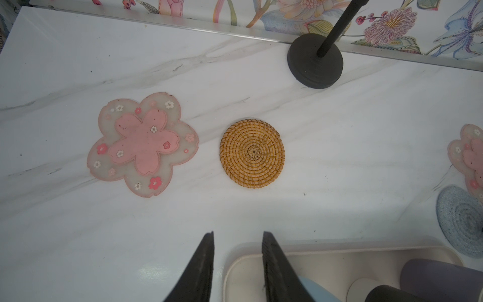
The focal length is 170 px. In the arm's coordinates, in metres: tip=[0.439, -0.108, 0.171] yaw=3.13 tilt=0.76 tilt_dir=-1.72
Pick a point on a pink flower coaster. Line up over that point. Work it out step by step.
Pink flower coaster: pixel (146, 143)
Where the gripper would land: (222, 217)
Gap right in the image ~ -0.117 m
Gap up in the image ~ 0.102 m
Image right, in the arm's axes = (cos(yaw), sin(yaw)) = (cos(3.13), sin(3.13)) = (-1.000, 0.012)
Image up, in the arm's axes = (-sin(yaw), cos(yaw)) = (-0.012, -1.000)
Move = gap right * image right + gap up * image up = -0.117 * (-1.000, 0.012) + 0.102 * (-0.012, -1.000) = (0.116, -0.103) m
New position = tip + move = (0.439, -0.108) + (0.116, -0.103) = (0.555, -0.211) m
Length of the move = sqrt(0.116**2 + (-0.103)**2) = 0.155 m
Lined up before the move (within 0.02 m)? 0.155 >= 0.02, so no
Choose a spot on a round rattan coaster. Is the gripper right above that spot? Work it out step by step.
Round rattan coaster: pixel (252, 152)
Where the gripper would land: (222, 217)
Gap right in the image ~ 0.046 m
Gap up in the image ~ 0.092 m
Image right, in the arm's axes = (cos(yaw), sin(yaw)) = (cos(3.13), sin(3.13)) = (-1.000, 0.012)
Image up, in the arm's axes = (-sin(yaw), cos(yaw)) = (-0.012, -1.000)
Move = gap right * image right + gap up * image up = 0.046 * (-1.000, 0.012) + 0.092 * (-0.012, -1.000) = (-0.047, -0.091) m
New position = tip + move = (0.439, -0.108) + (-0.047, -0.091) = (0.392, -0.199) m
Length of the move = sqrt((-0.047)**2 + (-0.091)**2) = 0.102 m
Lined up (within 0.02 m)? 0.102 >= 0.02, so no
